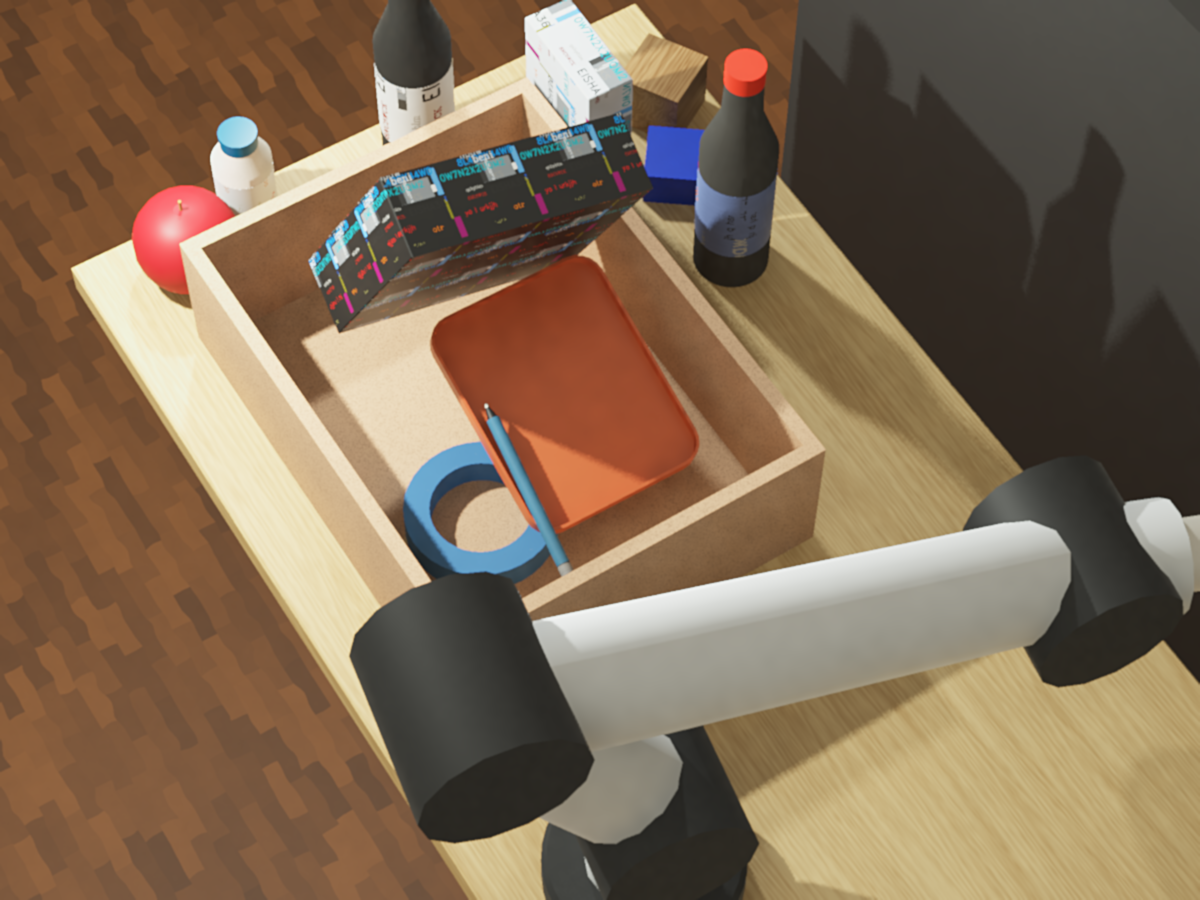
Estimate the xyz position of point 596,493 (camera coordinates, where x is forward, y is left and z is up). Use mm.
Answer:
(2003, 3, -32)

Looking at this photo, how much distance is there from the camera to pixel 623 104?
206.4 centimetres

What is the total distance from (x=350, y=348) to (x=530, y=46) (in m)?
0.269

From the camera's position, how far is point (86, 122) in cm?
341.2

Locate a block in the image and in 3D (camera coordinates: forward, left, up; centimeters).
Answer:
(666, 84), at (220.1, -5.3, 29.1)

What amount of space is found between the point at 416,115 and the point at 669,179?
20.6cm

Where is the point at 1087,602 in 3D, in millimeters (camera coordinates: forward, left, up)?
(1793, -317, -99)

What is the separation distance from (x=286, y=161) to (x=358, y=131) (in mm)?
98

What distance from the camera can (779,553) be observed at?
2028 millimetres

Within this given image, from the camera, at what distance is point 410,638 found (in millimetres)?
1556

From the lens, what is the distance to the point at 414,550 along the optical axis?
2012mm

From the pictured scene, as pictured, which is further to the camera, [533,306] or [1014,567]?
[533,306]

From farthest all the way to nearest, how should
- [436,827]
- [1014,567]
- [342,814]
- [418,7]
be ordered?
[342,814] > [418,7] > [1014,567] > [436,827]

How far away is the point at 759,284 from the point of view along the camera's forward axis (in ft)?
7.095

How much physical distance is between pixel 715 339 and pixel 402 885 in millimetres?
1066

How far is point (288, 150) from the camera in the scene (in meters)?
3.391

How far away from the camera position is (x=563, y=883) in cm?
185.2

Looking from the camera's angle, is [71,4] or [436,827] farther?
[71,4]
